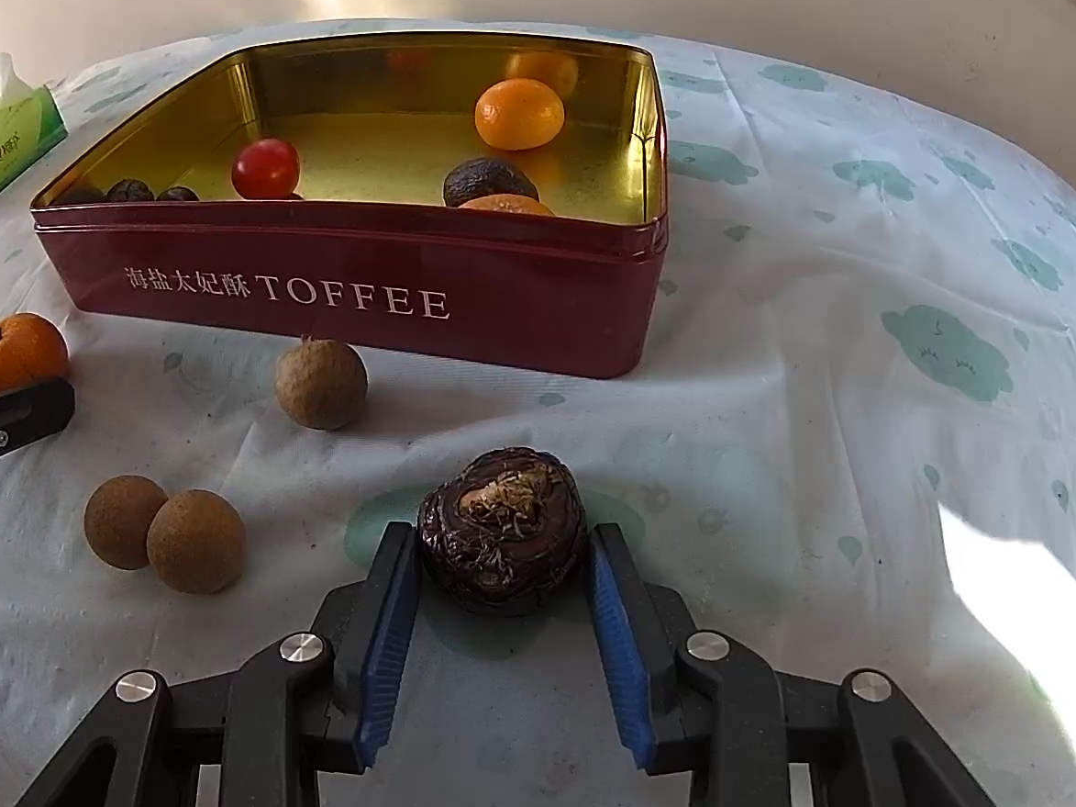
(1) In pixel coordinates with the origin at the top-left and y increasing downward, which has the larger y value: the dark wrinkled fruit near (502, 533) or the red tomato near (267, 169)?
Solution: the dark wrinkled fruit
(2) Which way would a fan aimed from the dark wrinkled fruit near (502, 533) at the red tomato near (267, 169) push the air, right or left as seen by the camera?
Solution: left
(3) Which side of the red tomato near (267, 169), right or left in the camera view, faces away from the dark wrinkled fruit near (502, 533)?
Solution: left
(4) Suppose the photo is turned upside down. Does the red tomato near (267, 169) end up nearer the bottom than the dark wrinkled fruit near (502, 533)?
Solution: yes
